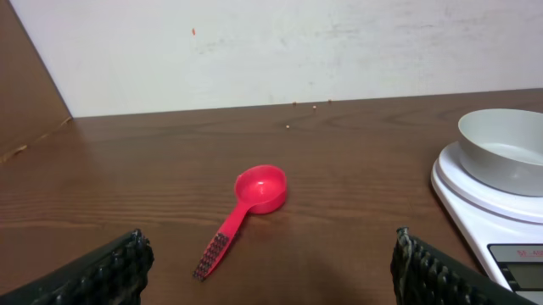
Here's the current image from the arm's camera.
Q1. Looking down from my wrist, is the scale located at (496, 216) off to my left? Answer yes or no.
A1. No.

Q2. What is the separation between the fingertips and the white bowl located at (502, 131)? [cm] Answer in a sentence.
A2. From the fingertips, the distance to the white bowl located at (502, 131) comes to 36.7 cm.

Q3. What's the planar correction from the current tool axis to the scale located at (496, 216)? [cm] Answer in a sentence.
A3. To center the scale located at (496, 216) on the tool axis, the gripper moves 22.0 cm right and 10.3 cm down.

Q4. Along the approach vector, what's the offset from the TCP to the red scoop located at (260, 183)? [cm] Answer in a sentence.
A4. Ignoring sideways offset, the red scoop located at (260, 183) is ahead of the fingertips along the tool axis by 23.7 cm.

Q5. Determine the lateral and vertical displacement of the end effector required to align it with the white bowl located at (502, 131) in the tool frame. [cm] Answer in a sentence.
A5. The alignment correction needed for the white bowl located at (502, 131) in the end effector's frame is 27.6 cm right and 5.0 cm down.

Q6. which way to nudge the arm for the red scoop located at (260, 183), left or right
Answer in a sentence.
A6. Compared with the jaws, the red scoop located at (260, 183) is off to the left.

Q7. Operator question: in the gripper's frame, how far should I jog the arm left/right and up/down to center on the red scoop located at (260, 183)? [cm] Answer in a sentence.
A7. In the tool frame, pointing the fingers straight at the red scoop located at (260, 183) calls for a shift of 1.7 cm left and 12.3 cm down.

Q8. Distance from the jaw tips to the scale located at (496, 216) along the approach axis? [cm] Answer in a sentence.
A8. Moving straight along its axis, the tool tip reaches the level of the scale located at (496, 216) after 14.4 cm.

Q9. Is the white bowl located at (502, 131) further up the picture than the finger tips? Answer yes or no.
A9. Yes.

